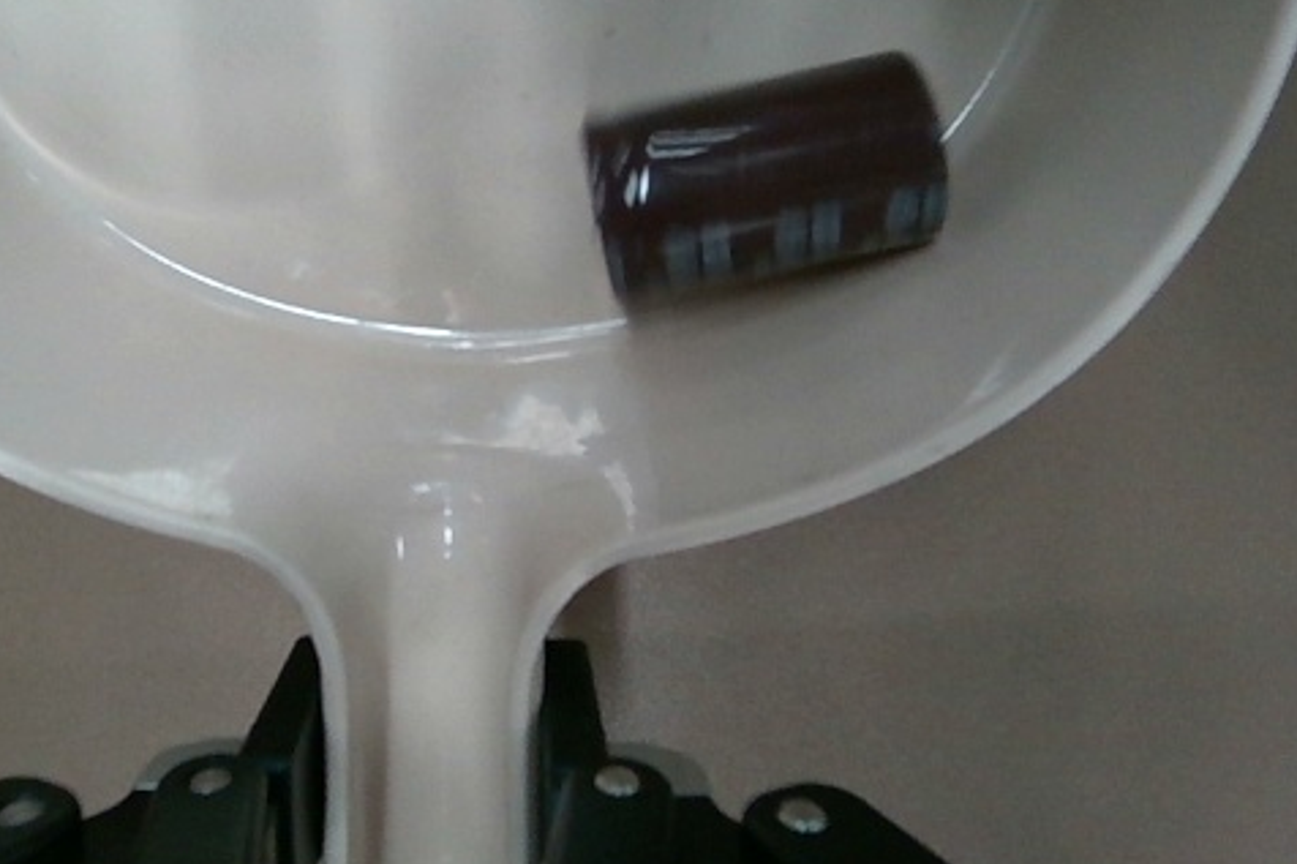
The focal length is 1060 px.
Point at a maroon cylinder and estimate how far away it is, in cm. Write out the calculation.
Position in the image: (767, 183)
Endpoints: (598, 223), (942, 139)
Size in pixels = √((942 - 598)² + (223 - 139)²) = 354 px
Real size ≈ 5.6 cm
Distance from the camera = focal length · real size / size in pixels = 1060 · 5.6 / 354 = 16.8 cm
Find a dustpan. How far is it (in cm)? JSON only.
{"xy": [170, 6], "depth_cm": 18.3}
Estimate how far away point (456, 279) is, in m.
0.190
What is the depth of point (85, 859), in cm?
11.1
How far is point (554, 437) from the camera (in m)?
0.172
